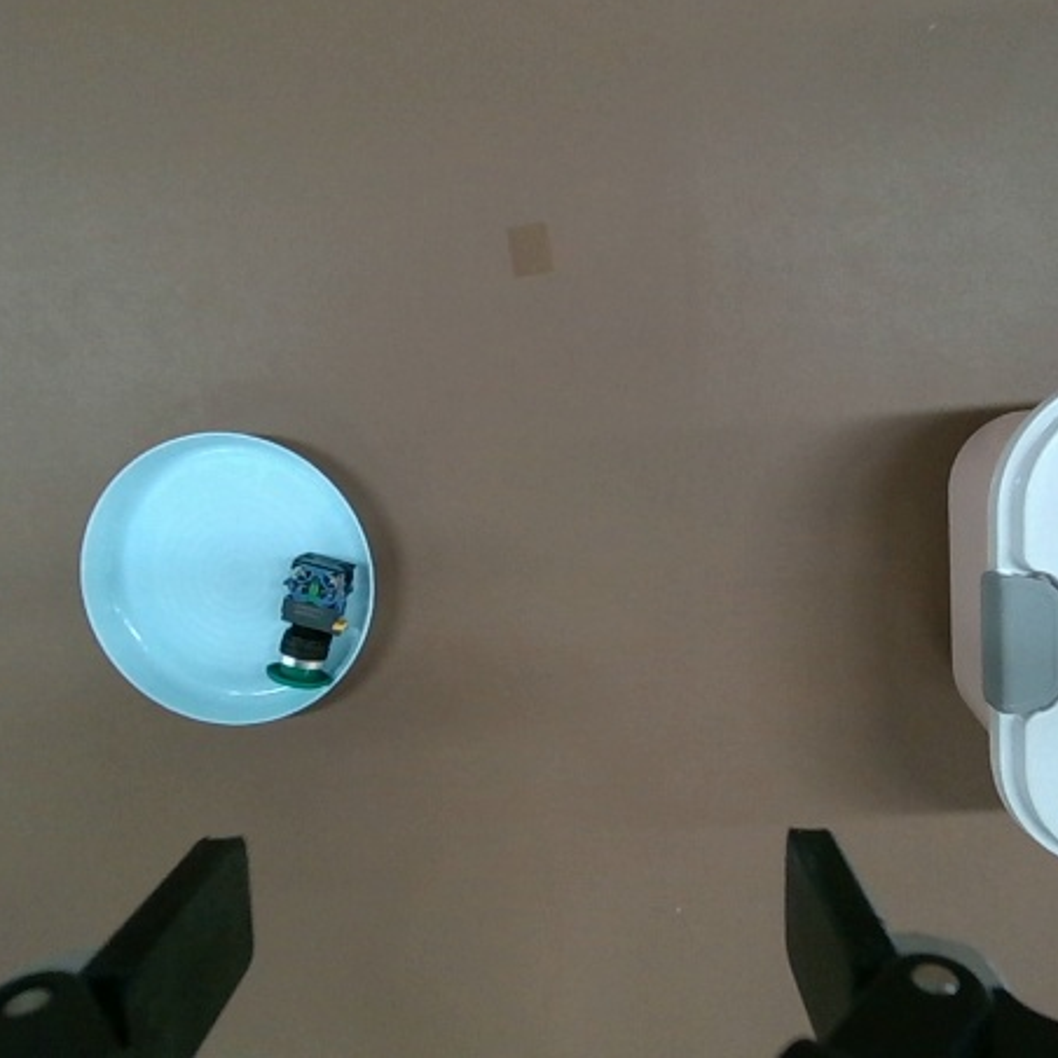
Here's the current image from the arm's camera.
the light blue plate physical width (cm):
18.5
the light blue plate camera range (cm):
57.3
